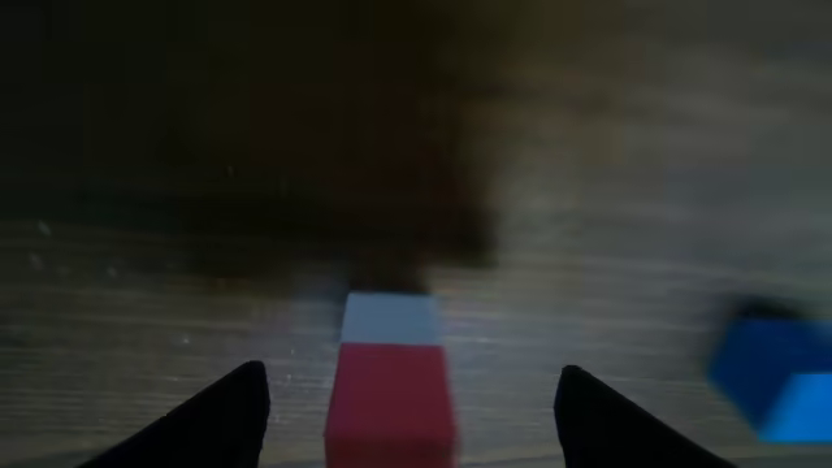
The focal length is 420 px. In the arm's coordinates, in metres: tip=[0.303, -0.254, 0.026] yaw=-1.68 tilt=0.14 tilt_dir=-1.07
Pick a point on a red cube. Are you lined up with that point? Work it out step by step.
Red cube: at (389, 403)
Where the gripper would land: (404, 336)
Error right in the image ≈ -0.004 m
Error up in the image ≈ 0.006 m (measured in the arm's xy plane; from this camera angle, the point appears below the landing spot)
Image right, in the arm's axes = (cos(yaw), sin(yaw)) = (cos(-1.68), sin(-1.68)) = (-0.109, -0.994)
Image up, in the arm's axes = (-sin(yaw), cos(yaw)) = (0.994, -0.109)
Move = error right * image right + error up * image up = -0.004 * (-0.109, -0.994) + 0.006 * (0.994, -0.109) = (0.006, 0.003) m
Goal = tip + move = (0.303, -0.254) + (0.006, 0.003) = (0.309, -0.251) m
Distance to move = sqrt(0.006^2 + 0.003^2) = 0.007 m
Lined up (within 0.02 m)? 0.007 < 0.02, so yes
